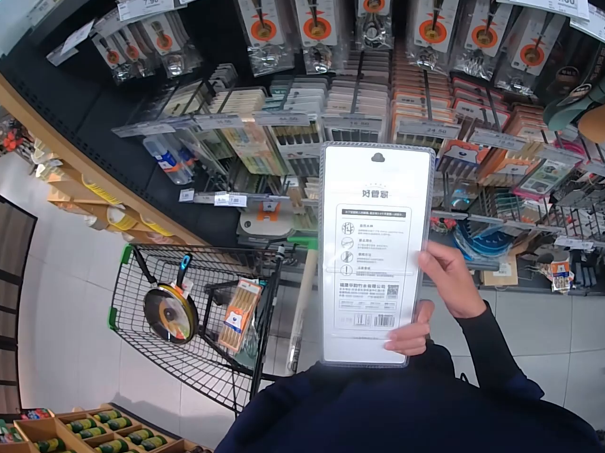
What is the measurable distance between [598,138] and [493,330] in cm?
47.1

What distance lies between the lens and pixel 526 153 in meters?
0.512

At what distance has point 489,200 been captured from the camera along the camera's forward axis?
2.755ft

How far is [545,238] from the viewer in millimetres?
1055

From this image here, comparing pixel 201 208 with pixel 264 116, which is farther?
pixel 201 208

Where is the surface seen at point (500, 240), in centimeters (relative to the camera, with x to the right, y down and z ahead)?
(88.0, 5.3, 109.4)

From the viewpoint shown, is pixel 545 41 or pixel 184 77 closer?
pixel 545 41

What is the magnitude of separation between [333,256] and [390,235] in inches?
2.88

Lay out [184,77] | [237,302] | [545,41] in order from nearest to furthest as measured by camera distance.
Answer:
[545,41] < [184,77] < [237,302]

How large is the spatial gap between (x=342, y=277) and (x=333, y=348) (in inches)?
4.50

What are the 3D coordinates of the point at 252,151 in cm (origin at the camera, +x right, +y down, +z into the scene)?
(-12.9, -18.7, 71.2)

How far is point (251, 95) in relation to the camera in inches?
22.73

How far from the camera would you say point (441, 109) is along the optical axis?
1.688 ft

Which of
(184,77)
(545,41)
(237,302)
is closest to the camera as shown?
(545,41)

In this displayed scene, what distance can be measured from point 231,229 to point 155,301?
49.8 centimetres

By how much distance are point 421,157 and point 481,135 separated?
19.8 cm

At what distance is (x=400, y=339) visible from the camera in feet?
1.156

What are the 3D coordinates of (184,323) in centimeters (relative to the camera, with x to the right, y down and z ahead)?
(-52.5, 40.0, 114.1)

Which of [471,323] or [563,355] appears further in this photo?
[563,355]

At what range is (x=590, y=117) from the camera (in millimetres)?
325

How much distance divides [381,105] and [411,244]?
0.323 meters

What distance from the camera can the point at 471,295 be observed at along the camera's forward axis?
317 millimetres

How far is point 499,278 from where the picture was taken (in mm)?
1259
